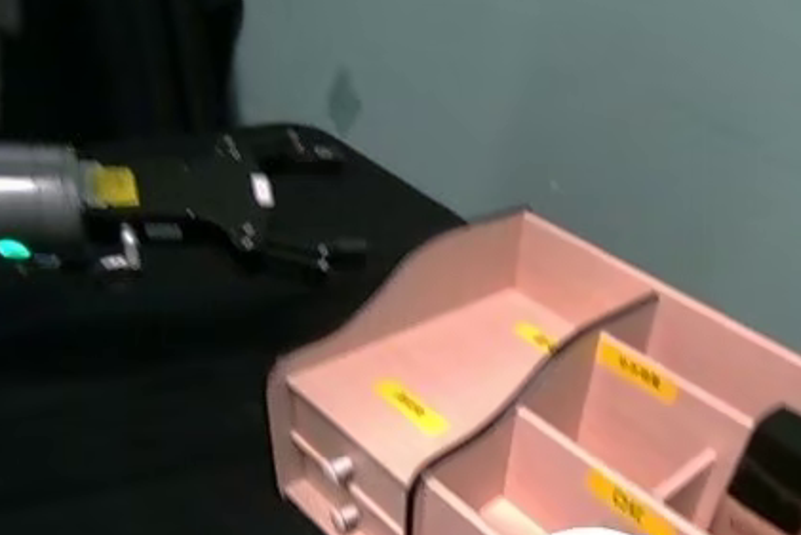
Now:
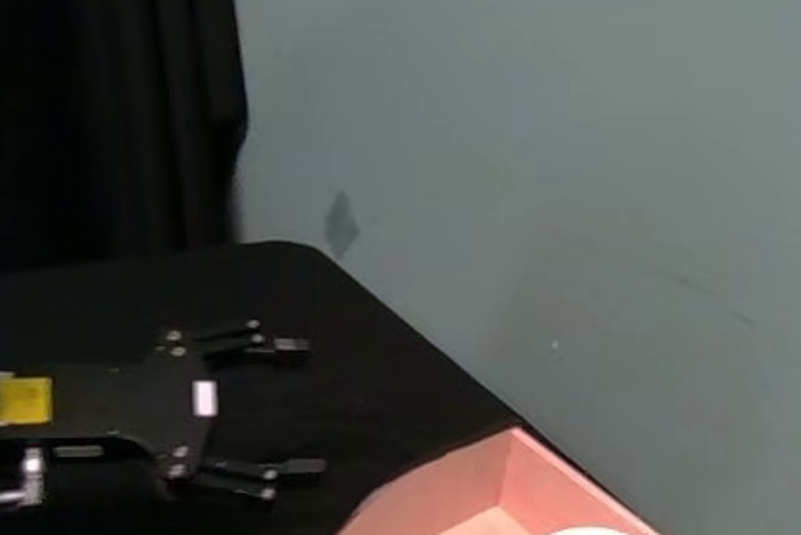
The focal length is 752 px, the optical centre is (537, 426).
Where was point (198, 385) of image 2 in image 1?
[256, 179]
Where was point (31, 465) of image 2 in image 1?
[128, 237]
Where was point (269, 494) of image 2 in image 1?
[323, 265]
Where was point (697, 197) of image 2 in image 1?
[675, 17]
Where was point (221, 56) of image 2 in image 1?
out of view
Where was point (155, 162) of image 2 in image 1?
[157, 50]
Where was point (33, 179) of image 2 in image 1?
[40, 72]
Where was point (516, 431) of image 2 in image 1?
[527, 214]
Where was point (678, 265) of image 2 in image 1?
[661, 86]
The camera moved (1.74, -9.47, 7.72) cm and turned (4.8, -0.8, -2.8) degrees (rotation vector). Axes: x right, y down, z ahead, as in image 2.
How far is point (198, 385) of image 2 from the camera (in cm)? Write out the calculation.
Same point in image 1: (256, 179)
Lens distortion: small
With the camera's turn undone = (256, 179) rotated by (-4.8, 0.8, 2.8) degrees = (285, 235)
Parallax in y = 235 − 385 = -150 px
Pixels from centre = 235 − 426 = -191 px
Depth = (focal length × move down − pixels from centre × move ahead) / parallax = (752 × (-9.47) − (-191) × 7.72) / (-150) = (-7121.44 − (-1474.52)) / (-150) = -5646.92 / (-150) = 37.6 cm
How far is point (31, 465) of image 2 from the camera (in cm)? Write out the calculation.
Same point in image 1: (128, 237)
Lens distortion: small
With the camera's turn undone = (128, 237) rotated by (-4.8, 0.8, 2.8) degrees = (157, 285)
Parallax in y = 285 − 465 = -180 px
Pixels from centre = 285 − 426 = -141 px
Depth = (focal length × move down − pixels from centre × move ahead) / parallax = (752 × (-9.47) − (-141) × 7.72) / (-180) = (-7121.44 − (-1088.52)) / (-180) = -6032.92 / (-180) = 33.5 cm
